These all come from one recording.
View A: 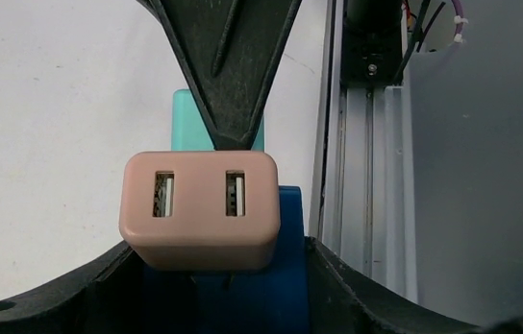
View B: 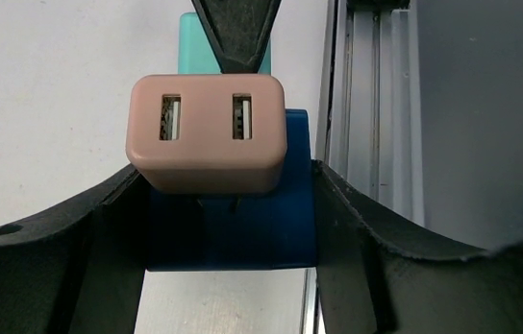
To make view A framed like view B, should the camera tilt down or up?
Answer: down
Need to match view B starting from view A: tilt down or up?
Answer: down
